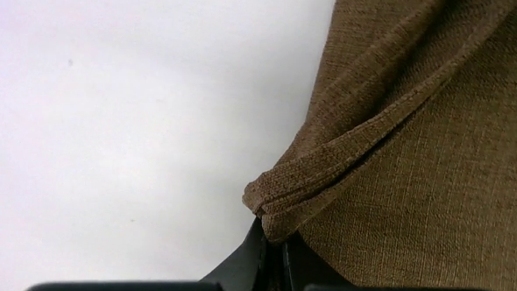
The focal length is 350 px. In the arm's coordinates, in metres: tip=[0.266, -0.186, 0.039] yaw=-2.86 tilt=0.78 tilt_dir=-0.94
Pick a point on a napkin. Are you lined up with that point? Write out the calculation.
Napkin: at (438, 190)
Going straight down, the gripper lands at: (291, 211)
Offset right in the image ≈ 0.069 m
Offset up in the image ≈ 0.014 m
Image right, in the arm's axes = (cos(yaw), sin(yaw)) = (cos(-2.86), sin(-2.86)) = (-0.961, -0.278)
Image up, in the arm's axes = (-sin(yaw), cos(yaw)) = (0.278, -0.961)
Move = offset right * image right + offset up * image up = 0.069 * (-0.961, -0.278) + 0.014 * (0.278, -0.961) = (-0.062, -0.033) m
Target = tip + move = (0.266, -0.186) + (-0.062, -0.033) = (0.204, -0.219) m
Distance to move = sqrt((-0.062)^2 + (-0.033)^2) = 0.070 m
Lined up (within 0.02 m)? 0.070 >= 0.02, so no
